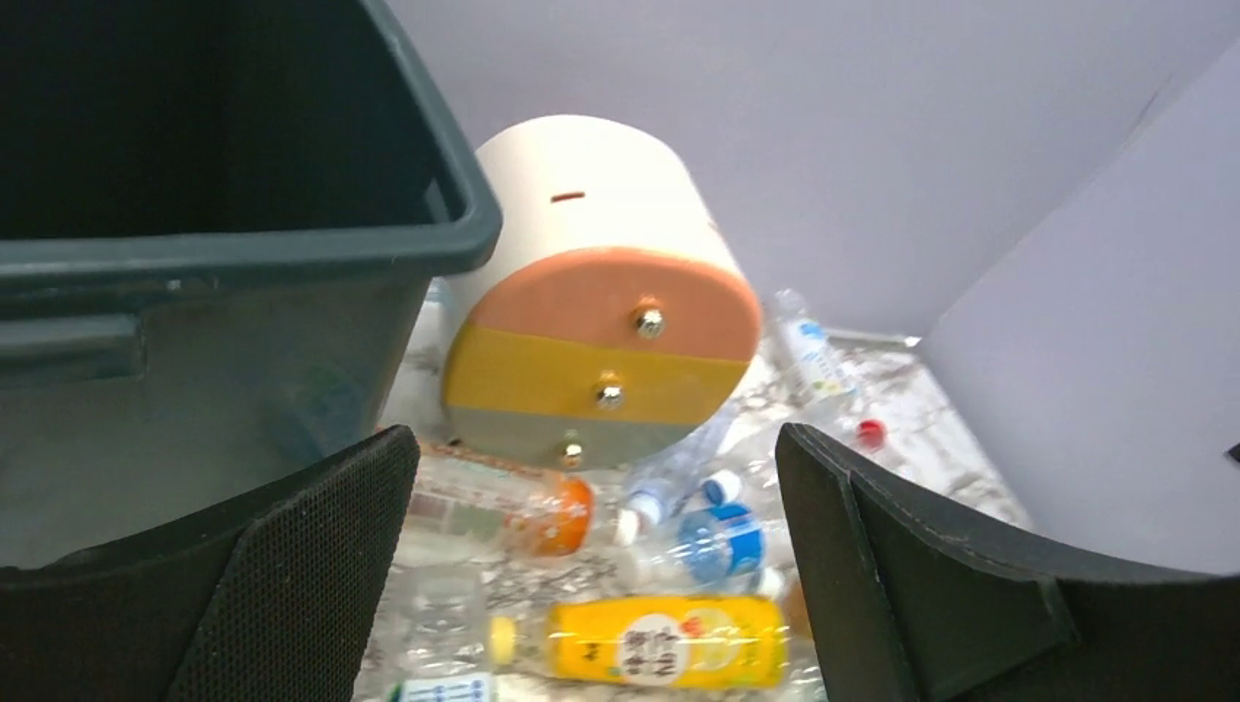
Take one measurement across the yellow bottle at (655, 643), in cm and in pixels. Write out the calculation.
True size ≈ 21.2 cm
Opposite edges: (492, 643), (787, 643)
Size in the image = 787 - 492 = 295 px
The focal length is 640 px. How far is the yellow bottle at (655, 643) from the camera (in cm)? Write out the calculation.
Depth = focal length * true size / size in the image = 640 * 21.2 / 295 = 46.0 cm
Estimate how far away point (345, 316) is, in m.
0.19
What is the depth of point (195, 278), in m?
0.14
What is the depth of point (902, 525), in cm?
8.7
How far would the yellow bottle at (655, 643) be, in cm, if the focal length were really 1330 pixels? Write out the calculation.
Depth = focal length * true size / size in the image = 1330 * 21.2 / 295 = 95.6 cm
